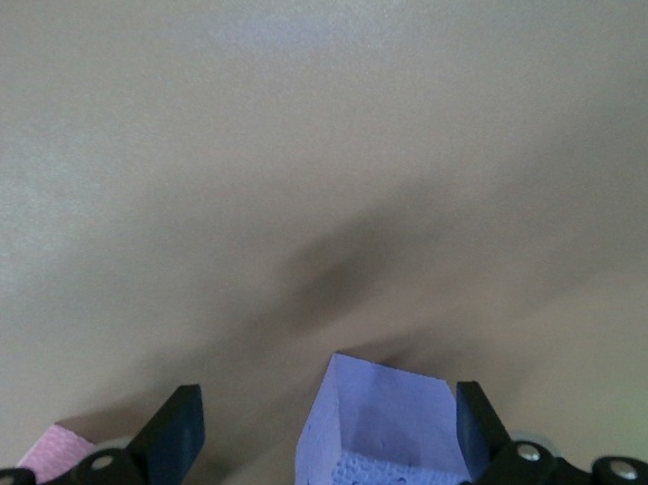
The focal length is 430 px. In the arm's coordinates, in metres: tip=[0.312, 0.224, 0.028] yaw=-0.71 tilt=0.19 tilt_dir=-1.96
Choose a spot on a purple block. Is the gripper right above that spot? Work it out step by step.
Purple block: pixel (377, 436)
Going straight down, the gripper lands at: (330, 335)
Offset right in the picture ~ 0.017 m
Offset up in the picture ~ -0.018 m
Picture right, in the arm's axes = (cos(yaw), sin(yaw)) = (cos(-0.71), sin(-0.71)) = (0.758, -0.652)
Picture up, in the arm's axes = (-sin(yaw), cos(yaw)) = (0.652, 0.758)
Move = offset right * picture right + offset up * picture up = 0.017 * (0.758, -0.652) + (-0.018) * (0.652, 0.758) = (0.001, -0.025) m
Target = tip + move = (0.312, 0.224) + (0.001, -0.025) = (0.313, 0.199) m
Distance to move = sqrt(0.001**2 + (-0.025)**2) = 0.025 m
Lined up (within 0.02 m)? 0.025 >= 0.02, so no
